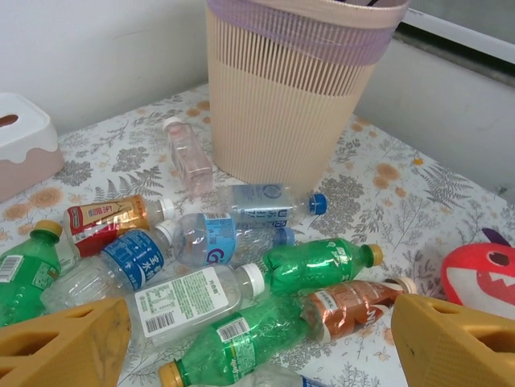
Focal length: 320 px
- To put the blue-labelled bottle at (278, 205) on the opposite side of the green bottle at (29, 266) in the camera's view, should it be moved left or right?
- left
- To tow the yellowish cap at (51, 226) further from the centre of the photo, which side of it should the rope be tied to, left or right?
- left
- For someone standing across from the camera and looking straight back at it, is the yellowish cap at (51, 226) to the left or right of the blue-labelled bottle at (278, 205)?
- right
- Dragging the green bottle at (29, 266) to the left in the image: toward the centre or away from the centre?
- away from the centre
